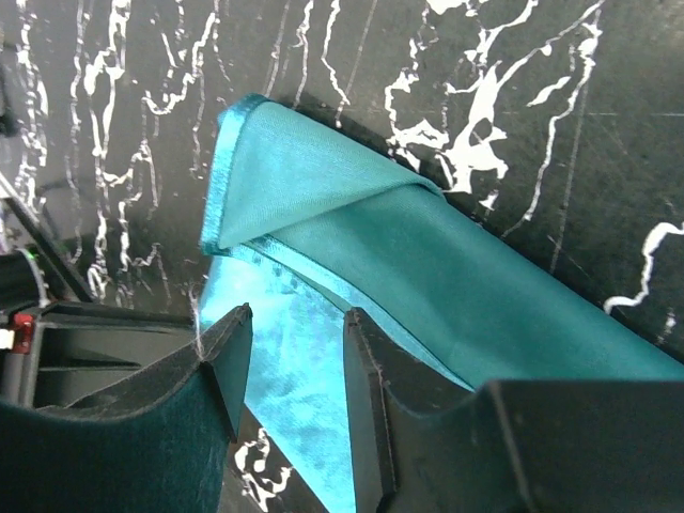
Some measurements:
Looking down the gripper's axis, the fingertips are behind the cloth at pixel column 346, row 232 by 1.7 in.
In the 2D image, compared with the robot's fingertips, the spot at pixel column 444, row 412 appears lower.
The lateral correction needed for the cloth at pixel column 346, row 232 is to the right.
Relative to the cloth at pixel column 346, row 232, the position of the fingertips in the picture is lower.
